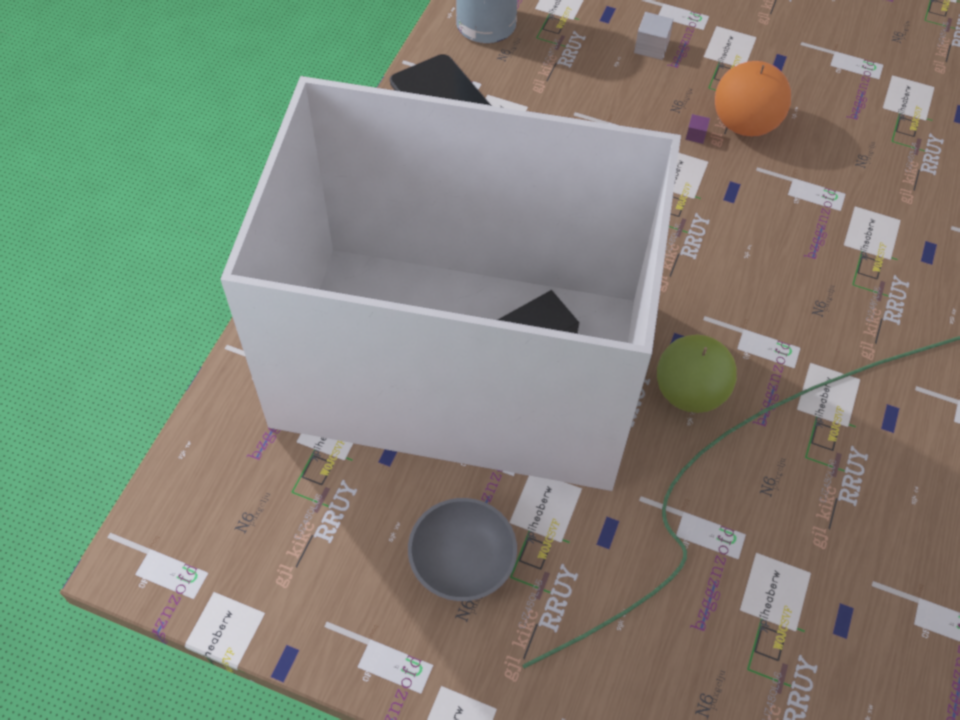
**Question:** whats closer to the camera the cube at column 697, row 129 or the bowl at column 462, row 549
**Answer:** bowl

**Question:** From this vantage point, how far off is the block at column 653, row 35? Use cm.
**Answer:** 115.9

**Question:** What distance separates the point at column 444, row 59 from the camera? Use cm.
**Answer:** 116.7

